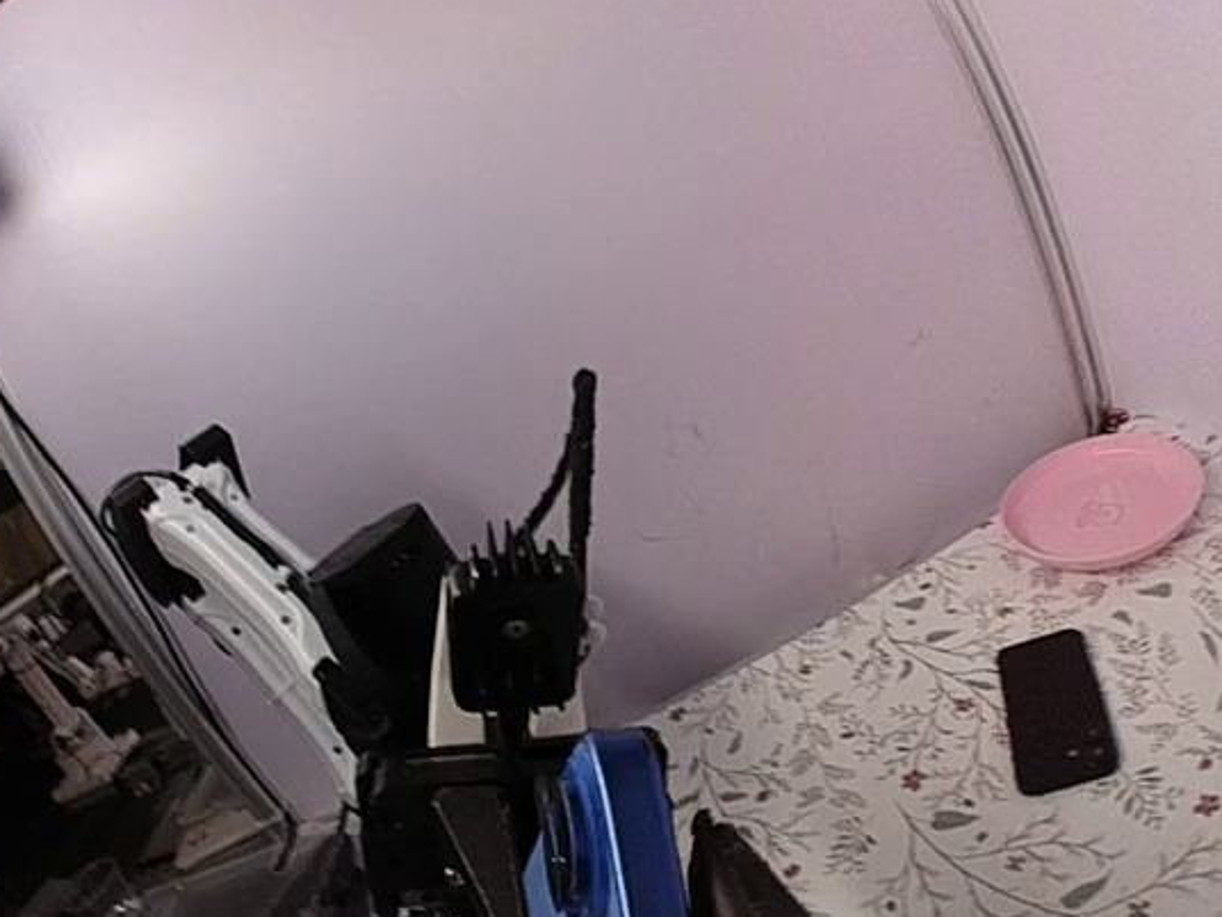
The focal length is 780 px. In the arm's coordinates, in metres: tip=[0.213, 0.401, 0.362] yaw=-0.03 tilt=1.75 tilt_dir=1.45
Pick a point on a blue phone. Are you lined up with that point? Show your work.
Blue phone: pixel (603, 870)
Spot straight below the gripper: (549, 889)
Gap right in the picture ~ 0.011 m
Gap up in the picture ~ -0.011 m, after correcting for the viewing angle (in raw pixels, the point is above the landing spot)
Picture right, in the arm's axes = (cos(yaw), sin(yaw)) = (cos(-0.03), sin(-0.03)) = (1.000, -0.030)
Picture up, in the arm's axes = (-sin(yaw), cos(yaw)) = (0.030, 1.000)
Move = gap right * picture right + gap up * picture up = 0.011 * (1.000, -0.030) + (-0.011) * (0.030, 1.000) = (0.011, -0.011) m
Goal = tip + move = (0.213, 0.401) + (0.011, -0.011) = (0.224, 0.390) m
Length of the move = sqrt(0.011**2 + (-0.011)**2) = 0.016 m
Lined up (within 0.02 m)? 0.016 < 0.02, so yes
